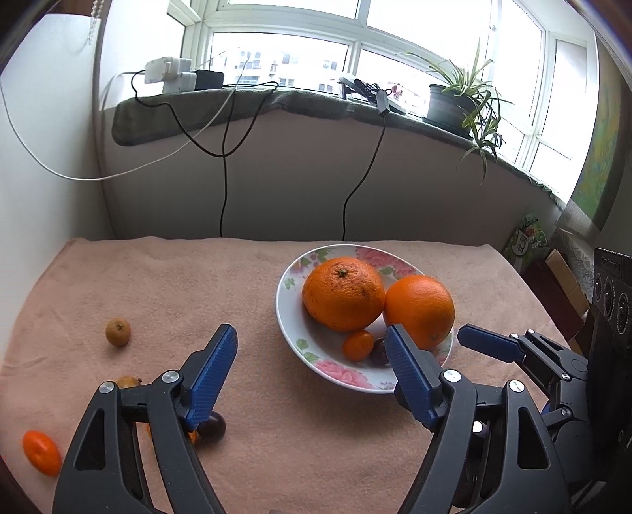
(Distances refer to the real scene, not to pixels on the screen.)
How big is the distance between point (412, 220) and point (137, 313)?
54.6 cm

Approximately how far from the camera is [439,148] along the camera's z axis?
1.373ft

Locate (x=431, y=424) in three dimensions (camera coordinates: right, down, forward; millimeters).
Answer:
(38, 51, 58)

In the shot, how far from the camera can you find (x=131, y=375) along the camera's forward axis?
0.149m

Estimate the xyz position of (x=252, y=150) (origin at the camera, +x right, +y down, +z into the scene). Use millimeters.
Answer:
(-96, -184, 363)

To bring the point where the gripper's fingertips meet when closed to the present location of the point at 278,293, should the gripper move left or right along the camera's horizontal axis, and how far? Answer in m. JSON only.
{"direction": "left", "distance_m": 0.028}

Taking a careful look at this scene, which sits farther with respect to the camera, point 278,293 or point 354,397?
point 278,293

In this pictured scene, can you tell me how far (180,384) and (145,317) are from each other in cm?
17.6

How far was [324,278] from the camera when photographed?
0.202 metres

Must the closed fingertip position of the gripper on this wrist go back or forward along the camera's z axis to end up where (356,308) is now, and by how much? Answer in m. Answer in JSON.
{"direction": "forward", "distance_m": 0.058}

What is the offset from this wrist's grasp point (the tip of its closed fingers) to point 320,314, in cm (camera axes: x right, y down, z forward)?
(0.8, 0.8, 6.6)

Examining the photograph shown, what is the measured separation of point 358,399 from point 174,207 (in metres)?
0.426

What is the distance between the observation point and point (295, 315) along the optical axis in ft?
0.686

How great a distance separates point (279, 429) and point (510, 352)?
7.09 inches

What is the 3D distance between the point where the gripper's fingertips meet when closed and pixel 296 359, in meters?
0.085

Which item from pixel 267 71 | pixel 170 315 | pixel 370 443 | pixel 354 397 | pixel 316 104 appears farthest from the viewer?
pixel 267 71

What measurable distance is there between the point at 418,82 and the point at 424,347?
4.516 feet

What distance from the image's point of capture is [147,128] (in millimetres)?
293

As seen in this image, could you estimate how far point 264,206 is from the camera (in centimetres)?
43.0

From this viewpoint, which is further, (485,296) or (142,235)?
(142,235)

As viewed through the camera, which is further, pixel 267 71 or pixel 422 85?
pixel 422 85

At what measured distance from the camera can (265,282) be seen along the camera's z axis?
10.33 inches

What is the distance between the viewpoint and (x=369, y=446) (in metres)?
0.141

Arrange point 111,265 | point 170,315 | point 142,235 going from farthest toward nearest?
point 142,235 → point 111,265 → point 170,315

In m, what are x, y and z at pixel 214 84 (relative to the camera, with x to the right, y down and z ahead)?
(-0.180, -0.331, 0.333)

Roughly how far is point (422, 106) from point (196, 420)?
142.3cm

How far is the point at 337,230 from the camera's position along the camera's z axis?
0.495 metres
